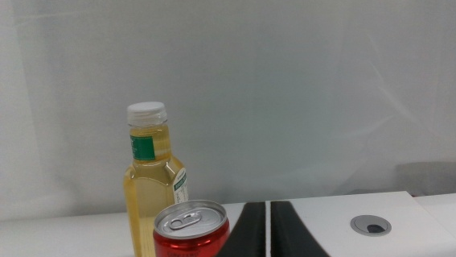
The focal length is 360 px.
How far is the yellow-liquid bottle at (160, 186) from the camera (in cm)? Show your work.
Actual size: about 6.6 cm
Edges: (125, 192), (185, 183)
Size in pixels = sqrt((185 - 125)^2 + (192 - 183)^2) = 61 px
Depth = focal length * actual size / size in pixels = 360 * 6.6 / 61 = 39.0 cm
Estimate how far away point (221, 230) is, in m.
0.26
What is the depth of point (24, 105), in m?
0.55
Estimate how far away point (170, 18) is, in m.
0.54
